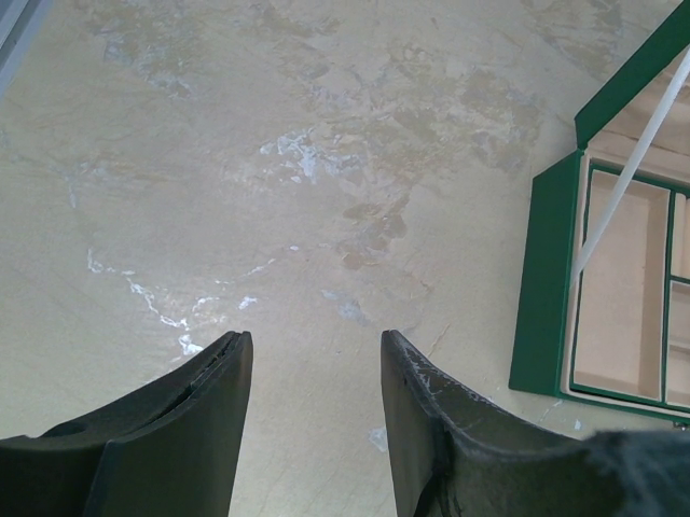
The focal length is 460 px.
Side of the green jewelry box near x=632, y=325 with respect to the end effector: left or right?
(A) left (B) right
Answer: B
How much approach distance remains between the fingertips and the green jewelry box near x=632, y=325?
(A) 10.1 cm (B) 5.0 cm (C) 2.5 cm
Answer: A
